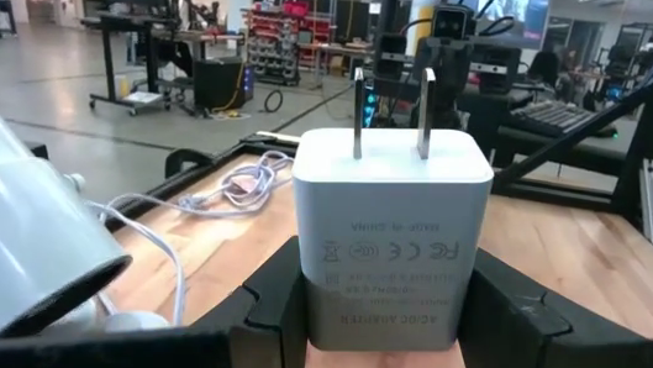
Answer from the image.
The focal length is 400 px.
* **estimated 3D distance, the white plug adapter seen at [393, 237] to the surface at [169, 109]:** 4.65 metres
* **depth reading for the white plug adapter seen at [393, 237]:** 0.08 metres
* **farther one between the surface at [184, 116] and the surface at [16, 6]:** the surface at [16, 6]
* **camera-to-surface at [325, 137] distance:** 0.08 metres
* **depth reading for the surface at [169, 109]:** 4.34 metres
